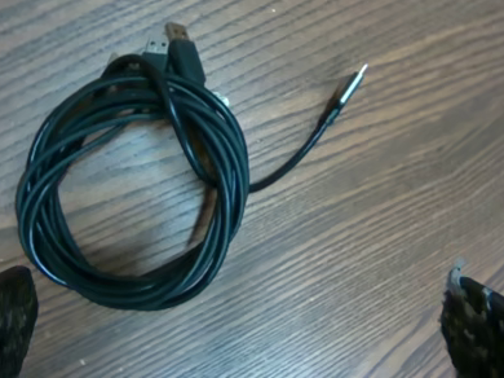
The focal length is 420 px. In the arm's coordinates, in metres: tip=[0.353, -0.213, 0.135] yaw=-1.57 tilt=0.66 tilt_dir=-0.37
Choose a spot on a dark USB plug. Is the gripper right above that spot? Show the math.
Dark USB plug: at (185, 60)
Spot straight below the gripper: (173, 243)
Offset right in the image ≈ 0.000 m
Offset up in the image ≈ 0.097 m
Image right, in the arm's axes = (cos(yaw), sin(yaw)) = (cos(-1.57), sin(-1.57)) = (0.001, -1.000)
Image up, in the arm's axes = (-sin(yaw), cos(yaw)) = (1.000, 0.001)
Move = offset right · image right + offset up · image up = 0.000 · (0.001, -1.000) + 0.097 · (1.000, 0.001) = (0.097, 0.000) m
Goal = tip + move = (0.353, -0.213) + (0.097, 0.000) = (0.450, -0.213) m
Distance to move = √(0.097² + 0.000²) = 0.097 m
Lined up (within 0.02 m)? 0.097 ≥ 0.02, so no
